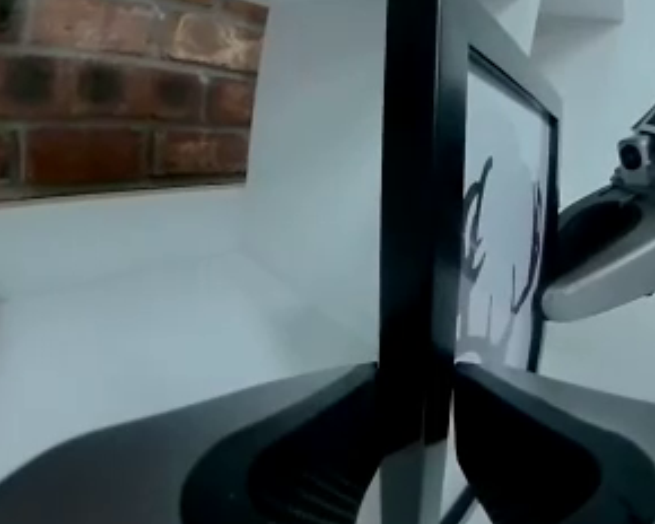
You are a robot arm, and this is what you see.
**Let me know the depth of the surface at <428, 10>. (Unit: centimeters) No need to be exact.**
Estimated at 7 centimeters.

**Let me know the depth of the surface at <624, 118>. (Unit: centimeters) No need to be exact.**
Estimated at 49 centimeters.

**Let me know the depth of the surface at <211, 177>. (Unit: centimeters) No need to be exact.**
Estimated at 39 centimeters.

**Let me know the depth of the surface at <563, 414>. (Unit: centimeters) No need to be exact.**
Estimated at 6 centimeters.

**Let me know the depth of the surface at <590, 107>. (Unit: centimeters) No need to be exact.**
Estimated at 51 centimeters.

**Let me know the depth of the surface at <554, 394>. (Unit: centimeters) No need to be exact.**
Estimated at 7 centimeters.

